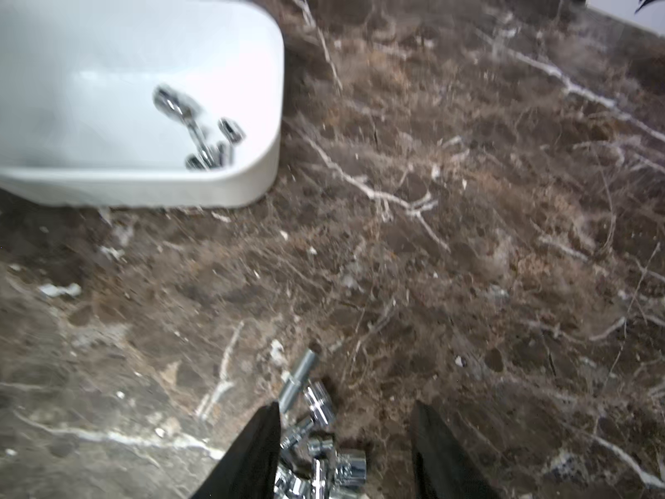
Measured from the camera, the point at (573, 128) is 310 mm away.
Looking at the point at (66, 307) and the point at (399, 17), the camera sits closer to the point at (66, 307).
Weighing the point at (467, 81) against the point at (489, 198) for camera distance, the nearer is the point at (489, 198).
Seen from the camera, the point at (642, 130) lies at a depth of 314 mm.
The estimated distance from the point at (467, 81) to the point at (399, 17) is 117 mm.
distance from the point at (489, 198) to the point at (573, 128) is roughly 145 mm
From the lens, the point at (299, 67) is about 316 mm away.
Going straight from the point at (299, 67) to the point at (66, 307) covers 301 mm.
